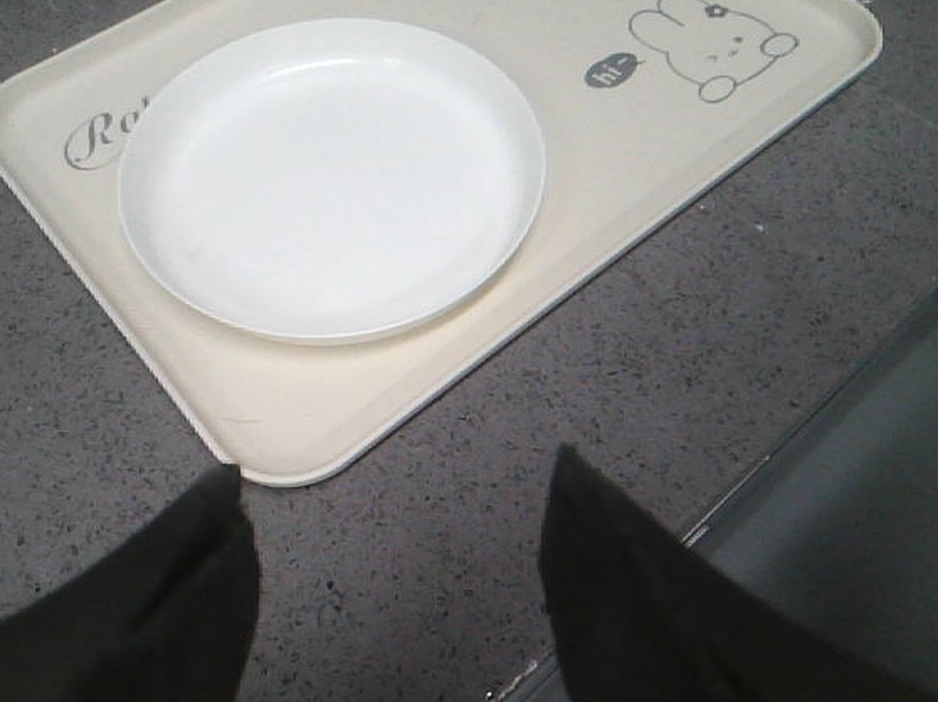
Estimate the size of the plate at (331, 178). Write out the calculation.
Physical size: about 18.3 cm
Opposite edges: (120, 181), (543, 181)
Size in the image = 543 - 120 = 423 px
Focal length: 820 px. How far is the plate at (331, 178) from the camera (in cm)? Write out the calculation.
Depth = focal length * physical size / size in the image = 820 * 18.3 / 423 = 35.5 cm
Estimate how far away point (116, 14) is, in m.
0.447
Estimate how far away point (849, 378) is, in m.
0.311
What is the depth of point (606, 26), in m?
0.421
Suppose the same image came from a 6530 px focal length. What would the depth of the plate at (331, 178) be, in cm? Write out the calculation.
Depth = focal length * physical size / size in the image = 6530 * 18.3 / 423 = 282.5 cm
